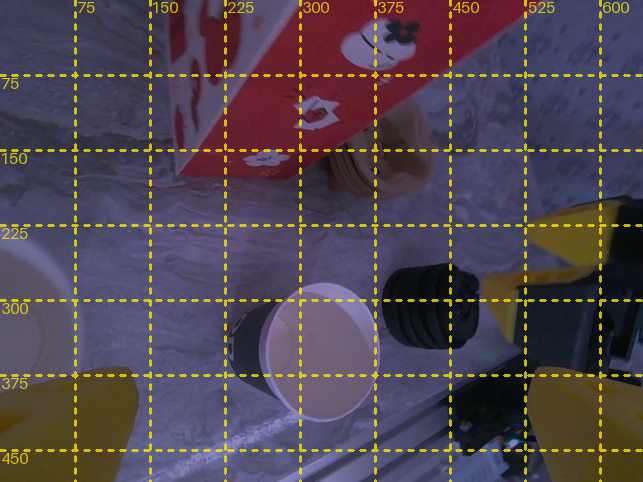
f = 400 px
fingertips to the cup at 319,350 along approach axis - 186 mm
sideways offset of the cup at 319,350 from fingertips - Left: 9 mm
